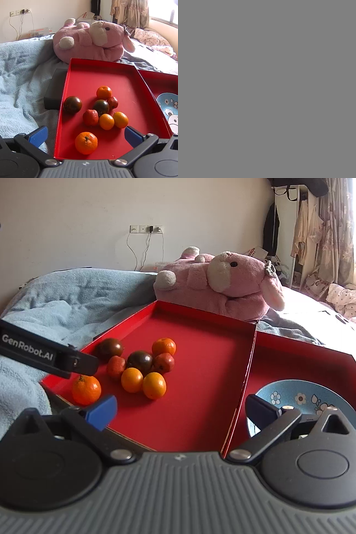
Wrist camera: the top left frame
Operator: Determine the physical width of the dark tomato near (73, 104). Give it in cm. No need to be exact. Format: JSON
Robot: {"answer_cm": 4}
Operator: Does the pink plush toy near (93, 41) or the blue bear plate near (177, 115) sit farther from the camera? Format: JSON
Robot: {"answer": "pink plush toy"}
